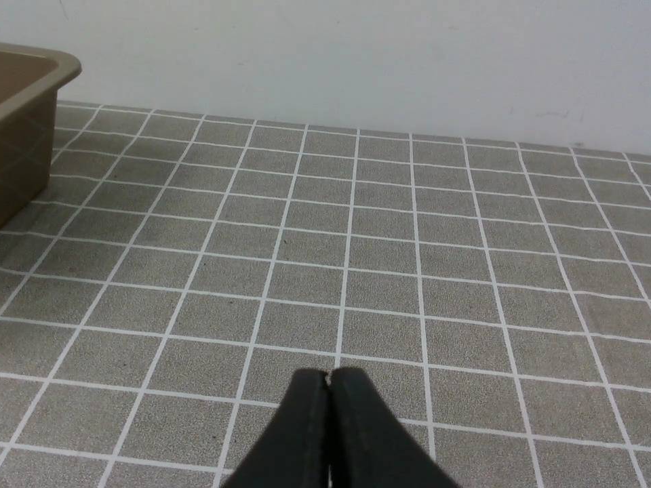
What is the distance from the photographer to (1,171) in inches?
15.09

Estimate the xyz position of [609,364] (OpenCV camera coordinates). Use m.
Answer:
(0.157, 0.067, 0.344)

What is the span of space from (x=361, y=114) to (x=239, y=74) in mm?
118

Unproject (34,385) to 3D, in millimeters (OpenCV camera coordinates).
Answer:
(-147, 72, 308)

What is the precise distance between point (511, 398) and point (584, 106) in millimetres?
344

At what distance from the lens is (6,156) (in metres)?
0.38

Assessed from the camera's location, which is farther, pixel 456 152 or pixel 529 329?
pixel 456 152

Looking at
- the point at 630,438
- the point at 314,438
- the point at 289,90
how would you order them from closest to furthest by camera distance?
1. the point at 314,438
2. the point at 630,438
3. the point at 289,90

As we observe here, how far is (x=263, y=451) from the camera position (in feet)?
0.28

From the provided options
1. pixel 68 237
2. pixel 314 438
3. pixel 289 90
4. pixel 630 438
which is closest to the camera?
pixel 314 438

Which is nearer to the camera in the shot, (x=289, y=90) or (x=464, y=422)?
(x=464, y=422)

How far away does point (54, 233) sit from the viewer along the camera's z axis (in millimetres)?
414

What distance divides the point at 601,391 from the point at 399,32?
13.28 inches

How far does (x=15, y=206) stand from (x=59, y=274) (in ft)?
0.25

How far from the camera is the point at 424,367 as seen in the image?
334 mm

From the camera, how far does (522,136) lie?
1.908ft

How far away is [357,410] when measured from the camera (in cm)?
9.6

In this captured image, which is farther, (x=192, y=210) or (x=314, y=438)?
(x=192, y=210)

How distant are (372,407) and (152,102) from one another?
1.755ft

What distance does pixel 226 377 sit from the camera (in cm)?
32.0

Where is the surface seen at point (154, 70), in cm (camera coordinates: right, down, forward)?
(-15.5, -15.7, 55.9)

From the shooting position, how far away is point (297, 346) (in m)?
0.34

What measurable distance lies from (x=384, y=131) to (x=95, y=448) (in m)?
0.40
